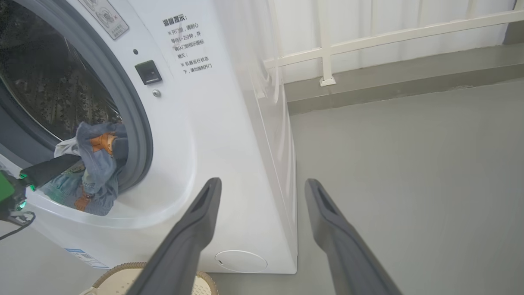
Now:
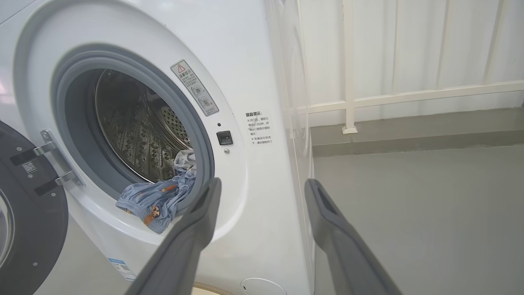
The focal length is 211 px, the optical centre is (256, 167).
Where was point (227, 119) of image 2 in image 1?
[143, 41]
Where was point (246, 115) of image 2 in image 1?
[165, 23]
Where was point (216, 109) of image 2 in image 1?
[125, 27]
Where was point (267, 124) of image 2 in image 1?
[199, 36]
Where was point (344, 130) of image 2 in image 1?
[321, 82]
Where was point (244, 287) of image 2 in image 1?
[220, 261]
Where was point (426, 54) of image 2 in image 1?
out of view
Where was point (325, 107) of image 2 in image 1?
[300, 58]
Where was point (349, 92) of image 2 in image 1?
[324, 37]
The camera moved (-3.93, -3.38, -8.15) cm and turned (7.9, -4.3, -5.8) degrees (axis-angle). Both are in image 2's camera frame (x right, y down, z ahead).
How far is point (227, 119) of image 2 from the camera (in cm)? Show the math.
Same point in image 1: (143, 41)
Lens distortion: small
With the camera's turn undone = (143, 41) rotated by (-7.9, 4.3, 5.8) degrees = (180, 72)
Parallax in x = 180 − 227 = -47 px
Pixels from centre = 180 − 256 = -76 px
Depth = (focal length × move right − pixels from centre × move ahead) ÷ parallax = (211 × (-3.93) − (-76) × (-8.15)) ÷ (-47) = (-829.23 − 619.4) ÷ (-47) = -1448.63 ÷ (-47) = 30.8 cm
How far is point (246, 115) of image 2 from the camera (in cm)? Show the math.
Same point in image 1: (165, 23)
Lens distortion: small
With the camera's turn undone = (165, 23) rotated by (-7.9, 4.3, 5.8) degrees = (201, 58)
Parallax in y = 58 − 115 = -57 px
Pixels from centre = 58 − 167 = -109 px
Depth = (focal length × move down − pixels from centre × move ahead) ÷ parallax = (211 × (-3.38) − (-109) × (-8.15)) ÷ (-57) = (-713.18 − 888.35) ÷ (-57) = -1601.53 ÷ (-57) = 28.1 cm
